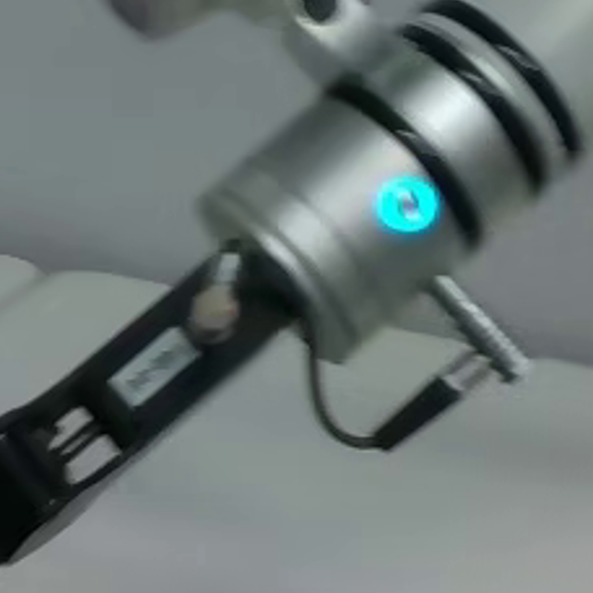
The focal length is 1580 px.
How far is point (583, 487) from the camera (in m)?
0.707
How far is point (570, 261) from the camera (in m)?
0.869
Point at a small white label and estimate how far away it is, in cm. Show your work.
Position in the image: (172, 349)
Endpoints: (121, 394), (189, 338)
Size in pixels = sqrt((189 - 121)^2 + (394 - 338)^2) = 88 px
Physical size ≈ 2.5 cm
Depth = focal length * physical size / size in pixels = 1580 * 2.5 / 88 = 44.9 cm
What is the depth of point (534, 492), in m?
0.696
